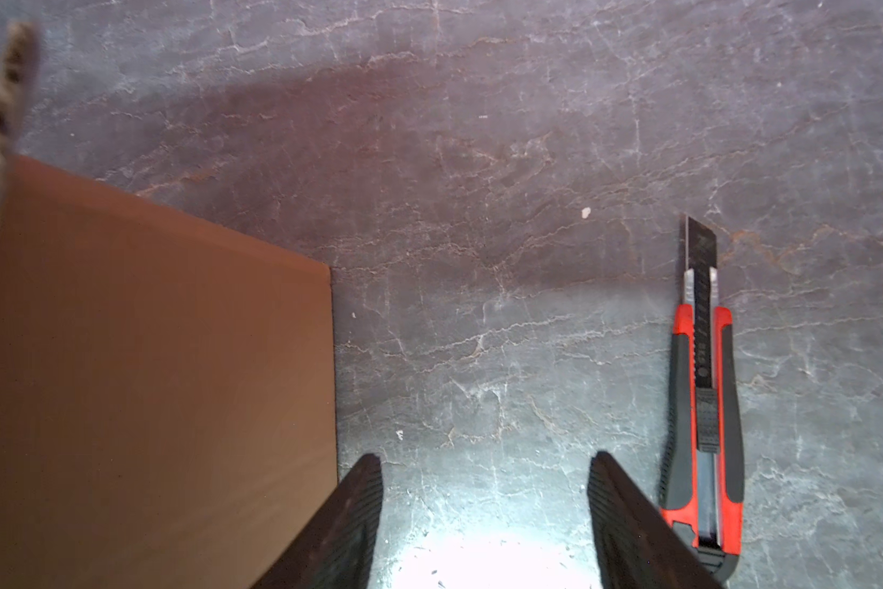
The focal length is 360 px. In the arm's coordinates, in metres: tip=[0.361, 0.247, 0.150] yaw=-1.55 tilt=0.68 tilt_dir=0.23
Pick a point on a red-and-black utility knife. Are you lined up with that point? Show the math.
Red-and-black utility knife: at (704, 403)
Spot straight below the gripper: (512, 400)
Gap right in the image ≈ 0.107 m
Gap up in the image ≈ 0.002 m
Image right, in the arm's axes = (cos(yaw), sin(yaw)) = (cos(-1.55), sin(-1.55)) = (0.021, -1.000)
Image up, in the arm's axes = (-sin(yaw), cos(yaw)) = (1.000, 0.021)
Move = gap right · image right + gap up · image up = 0.107 · (0.021, -1.000) + 0.002 · (1.000, 0.021) = (0.004, -0.107) m
Target = tip + move = (0.361, 0.247) + (0.004, -0.107) = (0.365, 0.140) m
Length of the move = √(0.004² + (-0.107)²) = 0.107 m
Lined up (within 0.02 m)? 0.107 ≥ 0.02, so no
